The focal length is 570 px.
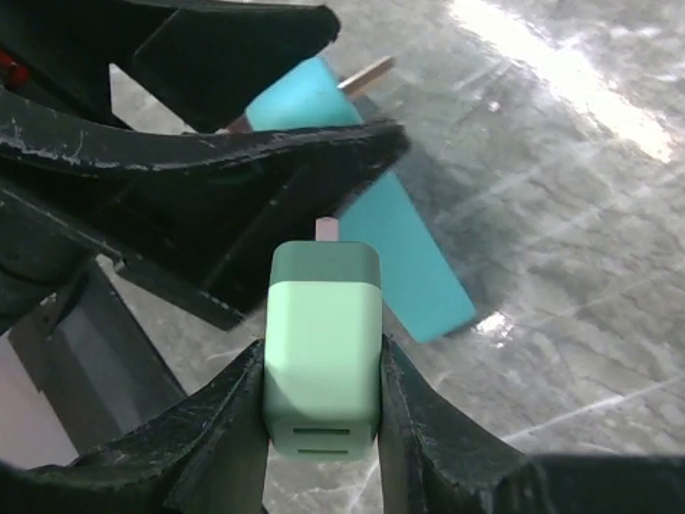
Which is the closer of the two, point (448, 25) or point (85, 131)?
point (85, 131)

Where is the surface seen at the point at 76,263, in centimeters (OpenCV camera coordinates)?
(-9.7, 0.2, 20.5)

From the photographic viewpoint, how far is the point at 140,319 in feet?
1.299

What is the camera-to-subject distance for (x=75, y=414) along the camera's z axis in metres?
0.426

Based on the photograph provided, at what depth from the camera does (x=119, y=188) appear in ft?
0.505

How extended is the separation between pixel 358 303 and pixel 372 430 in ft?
0.145

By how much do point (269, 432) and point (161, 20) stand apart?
0.605ft

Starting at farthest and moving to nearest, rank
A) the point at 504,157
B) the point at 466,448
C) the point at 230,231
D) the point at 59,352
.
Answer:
1. the point at 59,352
2. the point at 504,157
3. the point at 230,231
4. the point at 466,448

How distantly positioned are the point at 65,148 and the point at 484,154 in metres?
0.187

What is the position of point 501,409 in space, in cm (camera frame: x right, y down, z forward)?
(7.4, 7.1, 25.7)

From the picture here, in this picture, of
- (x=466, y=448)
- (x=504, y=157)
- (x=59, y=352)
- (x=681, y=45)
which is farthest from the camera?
(x=59, y=352)

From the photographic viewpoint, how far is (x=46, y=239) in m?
0.190

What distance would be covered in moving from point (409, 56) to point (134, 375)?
0.279m

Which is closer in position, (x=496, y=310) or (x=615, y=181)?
(x=615, y=181)

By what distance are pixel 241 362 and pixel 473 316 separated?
0.163 m

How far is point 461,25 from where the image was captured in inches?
10.76

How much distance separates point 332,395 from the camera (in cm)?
10.3

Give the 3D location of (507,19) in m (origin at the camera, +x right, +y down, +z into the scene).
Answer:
(0.075, -0.108, 0.262)

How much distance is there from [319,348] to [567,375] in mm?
161

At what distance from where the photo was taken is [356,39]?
30.5 cm

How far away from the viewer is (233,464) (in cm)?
7.2

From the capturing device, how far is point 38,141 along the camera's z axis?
131 millimetres

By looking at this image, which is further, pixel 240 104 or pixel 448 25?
pixel 448 25
